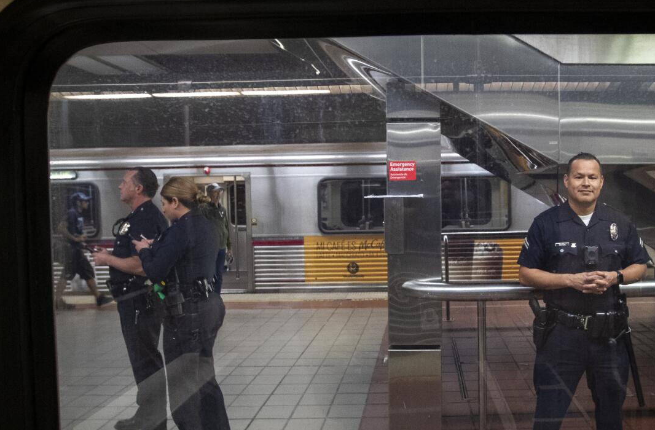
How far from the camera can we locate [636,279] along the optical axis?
2.08 meters

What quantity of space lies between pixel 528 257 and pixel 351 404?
124cm

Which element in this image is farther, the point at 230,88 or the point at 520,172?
the point at 520,172

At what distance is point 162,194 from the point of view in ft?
8.24

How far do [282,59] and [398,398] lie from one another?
1.72m

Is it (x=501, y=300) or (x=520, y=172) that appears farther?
(x=520, y=172)

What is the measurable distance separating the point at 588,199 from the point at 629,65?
22.2 inches

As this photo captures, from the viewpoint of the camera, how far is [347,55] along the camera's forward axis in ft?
8.13

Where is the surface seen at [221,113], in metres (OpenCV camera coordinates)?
(-0.37, -0.37, 2.31)

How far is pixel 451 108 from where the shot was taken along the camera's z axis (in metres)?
2.98

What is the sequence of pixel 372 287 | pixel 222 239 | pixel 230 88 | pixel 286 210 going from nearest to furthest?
pixel 230 88
pixel 222 239
pixel 372 287
pixel 286 210

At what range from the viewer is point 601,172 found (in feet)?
7.23

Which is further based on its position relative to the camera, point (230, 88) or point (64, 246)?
point (230, 88)

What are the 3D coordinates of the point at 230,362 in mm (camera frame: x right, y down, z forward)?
(-360, 570, 2473)

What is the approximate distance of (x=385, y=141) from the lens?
319 cm

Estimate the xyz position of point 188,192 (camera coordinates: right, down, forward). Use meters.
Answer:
(-0.55, -0.09, 2.63)

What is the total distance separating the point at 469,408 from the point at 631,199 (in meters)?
1.12

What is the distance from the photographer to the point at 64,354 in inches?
69.6

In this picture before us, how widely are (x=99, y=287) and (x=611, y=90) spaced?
2.06 meters

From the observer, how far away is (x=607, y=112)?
2506 mm

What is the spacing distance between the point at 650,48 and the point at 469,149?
130cm

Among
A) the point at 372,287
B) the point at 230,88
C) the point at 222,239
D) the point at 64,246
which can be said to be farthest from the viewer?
the point at 372,287

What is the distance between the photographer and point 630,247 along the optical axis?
2.10 metres
